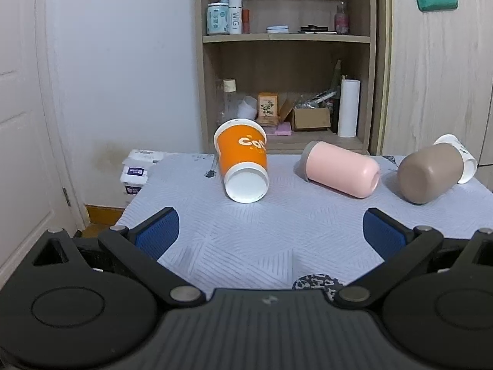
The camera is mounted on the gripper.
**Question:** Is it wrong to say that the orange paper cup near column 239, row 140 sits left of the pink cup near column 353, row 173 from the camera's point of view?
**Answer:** no

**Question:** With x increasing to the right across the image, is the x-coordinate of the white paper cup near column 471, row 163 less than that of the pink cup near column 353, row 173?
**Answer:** no

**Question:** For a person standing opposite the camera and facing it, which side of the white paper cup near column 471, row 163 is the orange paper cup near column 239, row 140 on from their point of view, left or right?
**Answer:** right

